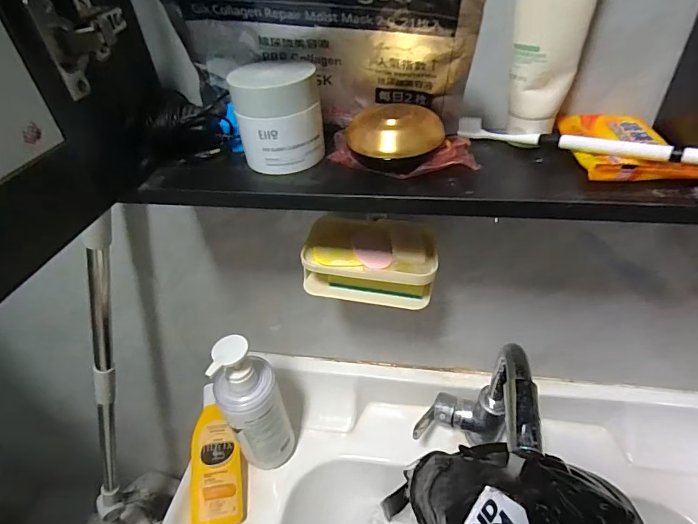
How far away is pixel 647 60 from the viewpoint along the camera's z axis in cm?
33.8

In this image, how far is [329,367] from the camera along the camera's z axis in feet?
2.22

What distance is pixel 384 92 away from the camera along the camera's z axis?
0.38 metres

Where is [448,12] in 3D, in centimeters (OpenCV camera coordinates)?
(7.0, -17.5, 29.7)

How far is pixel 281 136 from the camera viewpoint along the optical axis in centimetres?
33.7

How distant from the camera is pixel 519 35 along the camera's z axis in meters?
0.33

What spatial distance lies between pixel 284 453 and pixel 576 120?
0.54 metres

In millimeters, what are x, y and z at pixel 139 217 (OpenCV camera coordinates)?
(-272, -58, 549)

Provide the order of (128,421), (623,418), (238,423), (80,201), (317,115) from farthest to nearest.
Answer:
(128,421) → (623,418) → (238,423) → (317,115) → (80,201)

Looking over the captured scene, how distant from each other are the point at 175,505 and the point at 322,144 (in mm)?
508

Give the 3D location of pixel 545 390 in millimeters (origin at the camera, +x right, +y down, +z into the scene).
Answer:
(281, 184, 605)

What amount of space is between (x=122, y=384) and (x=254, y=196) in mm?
727

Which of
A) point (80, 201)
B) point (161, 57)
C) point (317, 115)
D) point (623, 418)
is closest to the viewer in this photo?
point (80, 201)

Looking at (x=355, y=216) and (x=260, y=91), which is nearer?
(x=260, y=91)

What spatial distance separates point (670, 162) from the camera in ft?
0.94

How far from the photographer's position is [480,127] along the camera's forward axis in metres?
0.38

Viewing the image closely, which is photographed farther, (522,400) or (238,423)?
(238,423)

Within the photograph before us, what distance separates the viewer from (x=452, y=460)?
46.5 centimetres

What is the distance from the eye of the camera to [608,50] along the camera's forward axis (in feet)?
1.12

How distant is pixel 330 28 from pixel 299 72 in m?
0.04

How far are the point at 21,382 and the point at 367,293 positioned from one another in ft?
3.81

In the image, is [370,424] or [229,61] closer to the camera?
[229,61]

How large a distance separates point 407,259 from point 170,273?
0.37 metres
